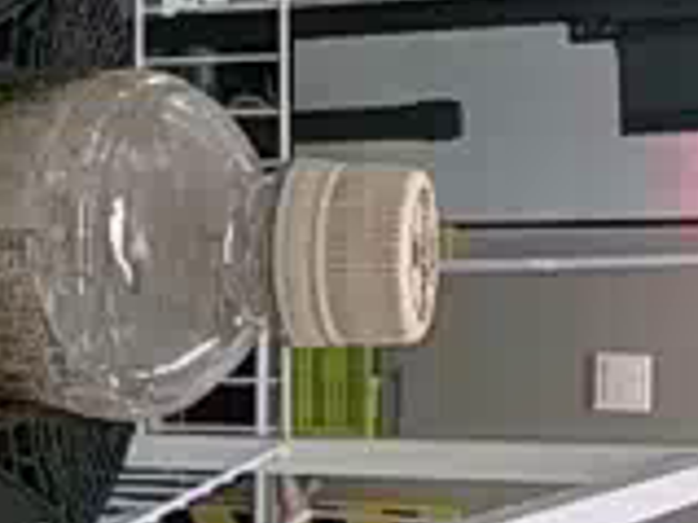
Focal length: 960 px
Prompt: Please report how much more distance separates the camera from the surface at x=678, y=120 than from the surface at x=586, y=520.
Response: by 1.08m

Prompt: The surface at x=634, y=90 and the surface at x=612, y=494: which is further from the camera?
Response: The surface at x=634, y=90 is farther.

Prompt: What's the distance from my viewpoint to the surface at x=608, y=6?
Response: I'd estimate 1.31m.

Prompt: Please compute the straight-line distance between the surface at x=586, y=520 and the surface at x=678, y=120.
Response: Roughly 1.20m.

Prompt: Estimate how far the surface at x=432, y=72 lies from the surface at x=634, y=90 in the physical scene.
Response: They're about 0.76m apart.

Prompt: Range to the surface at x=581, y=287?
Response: That's 2.02m.

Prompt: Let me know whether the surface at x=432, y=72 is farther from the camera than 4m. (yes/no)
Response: No.

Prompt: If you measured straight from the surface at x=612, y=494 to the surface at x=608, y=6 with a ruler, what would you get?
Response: About 1.10m apart.

